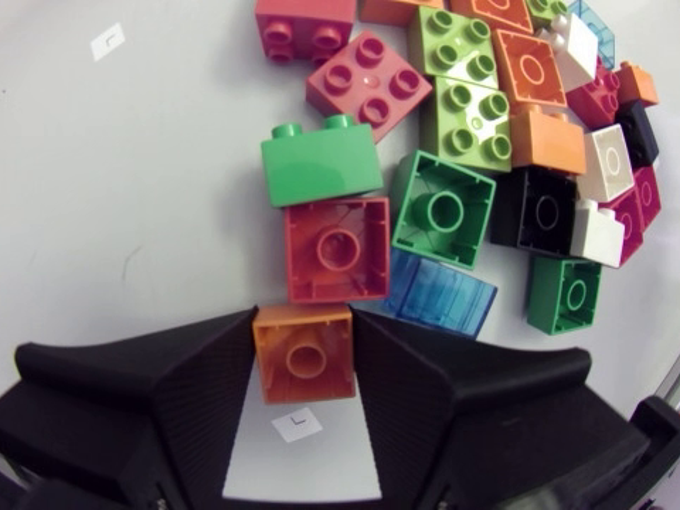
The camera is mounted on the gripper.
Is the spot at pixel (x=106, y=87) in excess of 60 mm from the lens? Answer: Yes.
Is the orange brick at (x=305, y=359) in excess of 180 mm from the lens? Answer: No.
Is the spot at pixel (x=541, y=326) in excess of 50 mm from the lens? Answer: Yes.
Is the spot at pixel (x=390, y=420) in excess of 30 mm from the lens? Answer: Yes.
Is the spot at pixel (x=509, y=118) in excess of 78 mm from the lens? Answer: Yes.
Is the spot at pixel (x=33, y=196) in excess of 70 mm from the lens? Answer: Yes.
